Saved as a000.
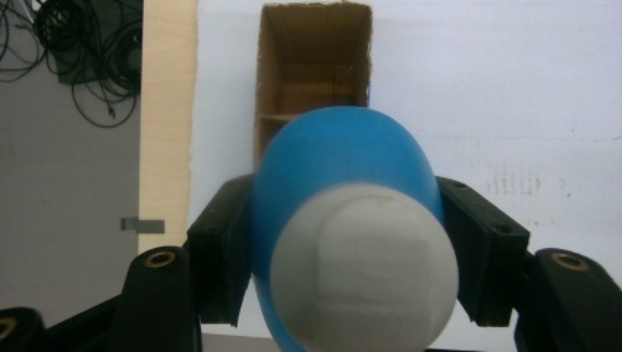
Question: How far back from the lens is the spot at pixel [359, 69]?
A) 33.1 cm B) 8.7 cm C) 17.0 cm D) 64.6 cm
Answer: A

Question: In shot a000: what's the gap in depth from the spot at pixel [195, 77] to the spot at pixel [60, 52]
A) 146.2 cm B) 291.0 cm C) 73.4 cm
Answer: C

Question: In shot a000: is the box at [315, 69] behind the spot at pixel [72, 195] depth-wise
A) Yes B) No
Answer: B

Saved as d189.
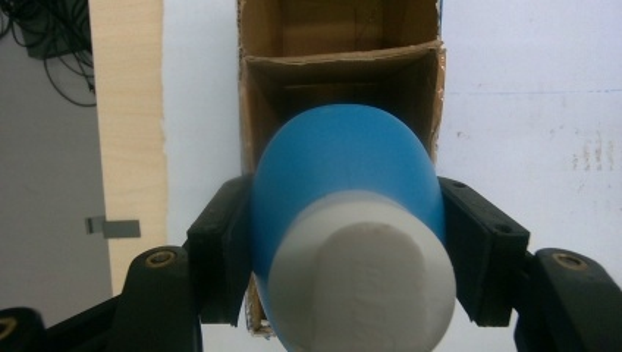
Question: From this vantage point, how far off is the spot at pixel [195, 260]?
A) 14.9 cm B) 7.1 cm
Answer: B

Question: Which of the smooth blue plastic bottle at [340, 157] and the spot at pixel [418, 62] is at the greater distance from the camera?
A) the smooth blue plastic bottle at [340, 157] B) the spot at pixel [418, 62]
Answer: B

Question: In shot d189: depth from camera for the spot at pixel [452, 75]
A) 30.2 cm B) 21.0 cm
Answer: A

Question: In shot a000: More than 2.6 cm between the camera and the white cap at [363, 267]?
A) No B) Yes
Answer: B

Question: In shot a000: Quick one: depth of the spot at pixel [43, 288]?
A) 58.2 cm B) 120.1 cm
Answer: B

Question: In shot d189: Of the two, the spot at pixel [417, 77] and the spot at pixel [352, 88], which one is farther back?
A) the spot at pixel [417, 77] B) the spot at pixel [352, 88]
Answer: B

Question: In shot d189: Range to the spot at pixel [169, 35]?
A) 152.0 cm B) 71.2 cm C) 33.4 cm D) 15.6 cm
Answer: C

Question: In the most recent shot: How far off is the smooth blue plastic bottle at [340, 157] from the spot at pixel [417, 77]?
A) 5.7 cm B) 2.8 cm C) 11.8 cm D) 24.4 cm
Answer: C

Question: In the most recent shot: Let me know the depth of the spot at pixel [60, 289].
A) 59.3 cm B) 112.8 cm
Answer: B

